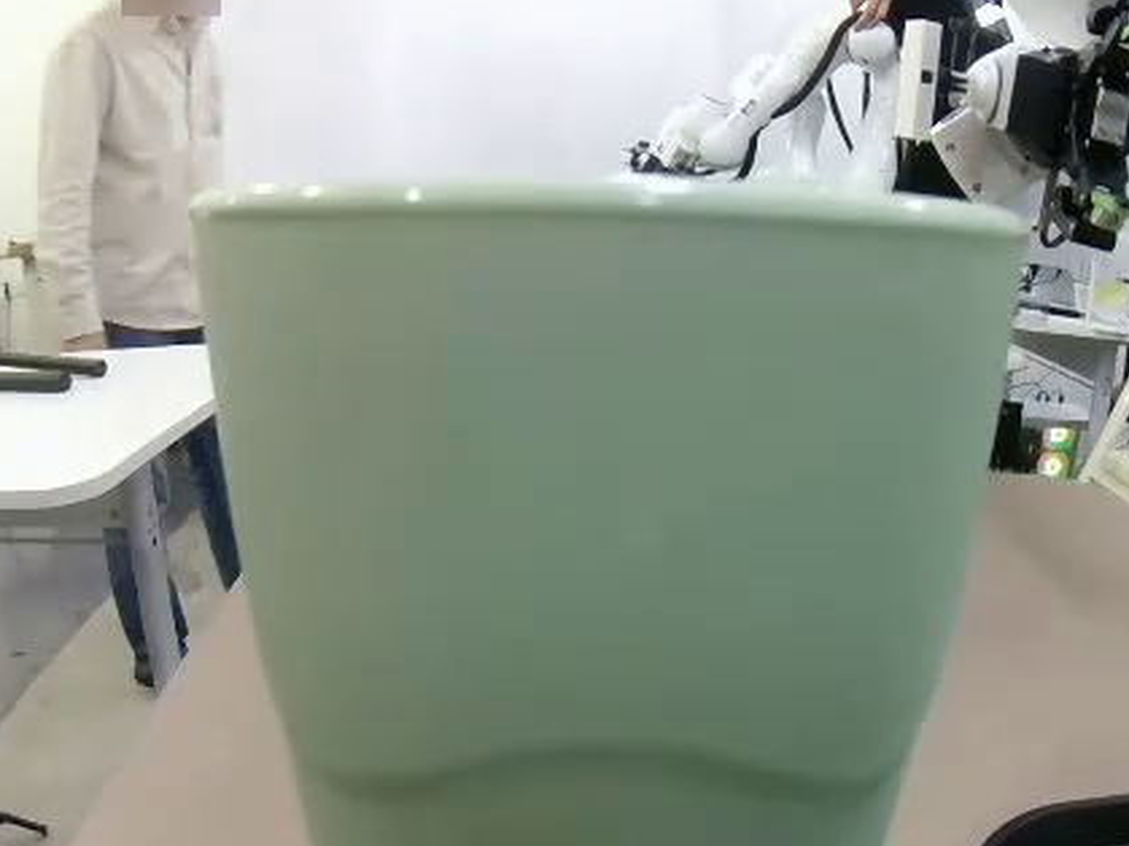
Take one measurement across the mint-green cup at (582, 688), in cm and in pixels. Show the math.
Physical size: about 5.6 cm
Edge pixels: (270, 688), (933, 688)
Size in the image = 933 - 270 = 663 px
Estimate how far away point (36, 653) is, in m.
2.147
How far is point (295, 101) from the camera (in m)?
2.711
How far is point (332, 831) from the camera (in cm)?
8.4
